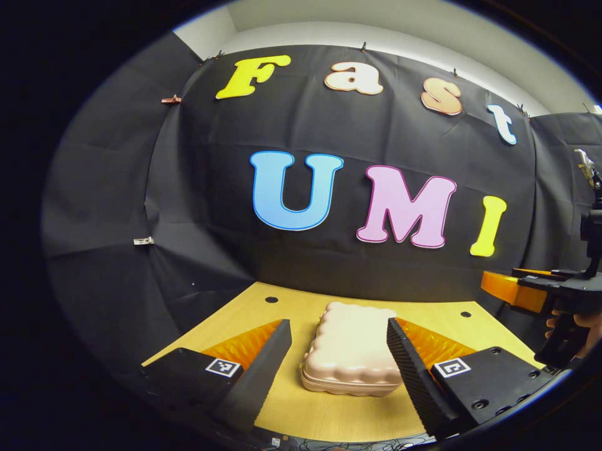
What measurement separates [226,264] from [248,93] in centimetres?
97.8

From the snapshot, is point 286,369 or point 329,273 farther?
point 329,273

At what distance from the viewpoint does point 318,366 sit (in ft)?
1.112

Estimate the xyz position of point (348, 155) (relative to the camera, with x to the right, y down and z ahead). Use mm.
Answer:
(174, -313, 718)

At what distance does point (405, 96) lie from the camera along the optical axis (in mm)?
642

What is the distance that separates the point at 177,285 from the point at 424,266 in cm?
117.0

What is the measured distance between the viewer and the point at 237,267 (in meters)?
0.964

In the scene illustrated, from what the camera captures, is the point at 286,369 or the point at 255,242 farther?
the point at 255,242

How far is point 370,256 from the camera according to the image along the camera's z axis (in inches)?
30.79

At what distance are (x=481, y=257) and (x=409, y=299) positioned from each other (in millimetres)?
422

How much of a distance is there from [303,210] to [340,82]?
2.374ft

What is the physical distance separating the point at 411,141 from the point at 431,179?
7.82 inches

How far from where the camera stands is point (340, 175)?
767 mm

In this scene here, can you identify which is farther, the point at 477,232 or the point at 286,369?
the point at 477,232

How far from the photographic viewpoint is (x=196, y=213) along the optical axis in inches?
36.21

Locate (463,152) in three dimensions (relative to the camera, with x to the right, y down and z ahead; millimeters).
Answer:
(675, -373, 595)

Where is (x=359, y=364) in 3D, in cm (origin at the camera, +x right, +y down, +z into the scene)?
(11.0, 35.3, 33.0)

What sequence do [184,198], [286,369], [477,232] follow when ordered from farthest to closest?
[184,198]
[477,232]
[286,369]

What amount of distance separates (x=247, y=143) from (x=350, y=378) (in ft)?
3.271

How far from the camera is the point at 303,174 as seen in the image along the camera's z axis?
0.782m

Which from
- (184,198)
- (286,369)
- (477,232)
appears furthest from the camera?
(184,198)

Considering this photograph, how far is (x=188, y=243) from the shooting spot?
0.888 meters

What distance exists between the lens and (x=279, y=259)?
893mm
